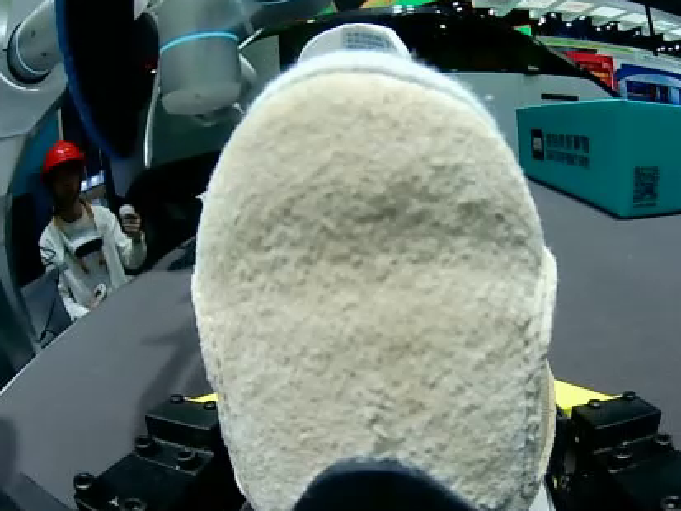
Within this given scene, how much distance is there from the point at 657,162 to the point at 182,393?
1.636ft

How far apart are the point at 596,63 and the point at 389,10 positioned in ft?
16.61

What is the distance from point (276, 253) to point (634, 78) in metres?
7.29

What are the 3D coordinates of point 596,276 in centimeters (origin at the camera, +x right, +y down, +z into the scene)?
(18.8, 1.6, 20.9)

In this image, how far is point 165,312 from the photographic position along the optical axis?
0.30 metres

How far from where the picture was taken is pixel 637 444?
0.05 m

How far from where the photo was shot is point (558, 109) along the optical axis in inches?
16.34

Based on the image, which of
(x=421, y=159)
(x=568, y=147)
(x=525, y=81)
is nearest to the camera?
(x=421, y=159)

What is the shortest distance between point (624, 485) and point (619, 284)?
210mm

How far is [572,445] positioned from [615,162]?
38.3cm

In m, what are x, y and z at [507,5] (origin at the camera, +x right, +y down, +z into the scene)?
(2.693, -4.438, 4.455)

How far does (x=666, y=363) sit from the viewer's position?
109 mm

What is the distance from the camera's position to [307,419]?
0.166ft

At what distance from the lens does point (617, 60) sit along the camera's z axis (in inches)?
166.30

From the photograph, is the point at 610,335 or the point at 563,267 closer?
the point at 610,335

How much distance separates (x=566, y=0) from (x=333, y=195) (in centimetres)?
737.2

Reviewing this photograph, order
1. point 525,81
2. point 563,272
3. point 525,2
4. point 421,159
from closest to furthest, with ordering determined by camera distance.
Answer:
point 421,159
point 563,272
point 525,81
point 525,2

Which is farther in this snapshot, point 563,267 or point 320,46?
point 563,267

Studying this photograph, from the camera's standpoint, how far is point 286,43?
2.33 metres

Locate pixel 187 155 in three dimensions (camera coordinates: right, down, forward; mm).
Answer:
(-1283, -800, 2603)

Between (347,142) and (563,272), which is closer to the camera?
(347,142)

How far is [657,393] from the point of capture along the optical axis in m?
0.10

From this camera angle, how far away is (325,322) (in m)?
0.05
